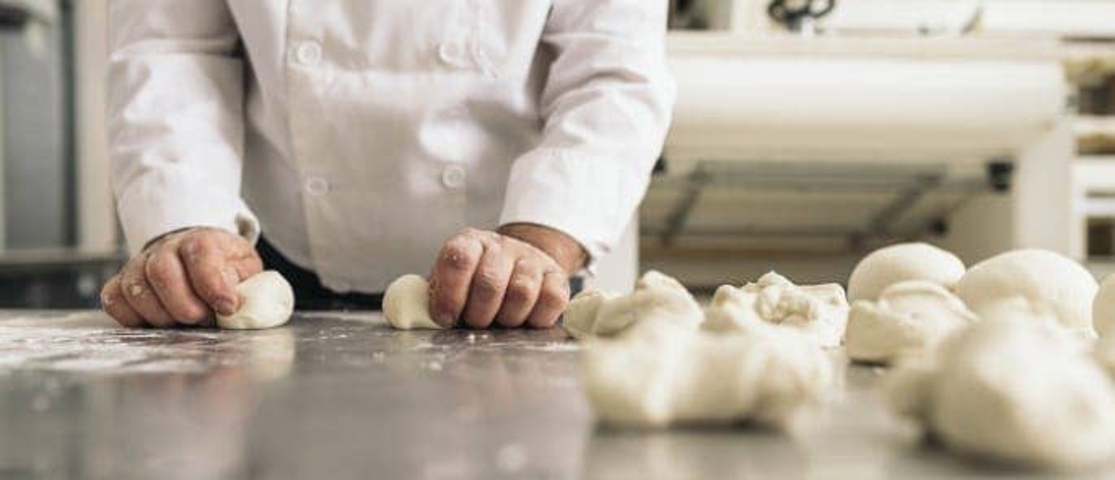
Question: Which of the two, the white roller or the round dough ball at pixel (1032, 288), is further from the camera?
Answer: The white roller.

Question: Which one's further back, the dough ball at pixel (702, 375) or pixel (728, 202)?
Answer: Pixel (728, 202).

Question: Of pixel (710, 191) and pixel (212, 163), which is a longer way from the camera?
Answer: Pixel (710, 191).

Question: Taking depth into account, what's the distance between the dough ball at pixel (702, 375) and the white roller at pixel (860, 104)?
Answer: 1.30 meters.

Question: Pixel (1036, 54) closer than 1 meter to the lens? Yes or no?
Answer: No.

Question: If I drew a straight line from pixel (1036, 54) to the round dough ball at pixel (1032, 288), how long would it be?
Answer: 1.09 meters.

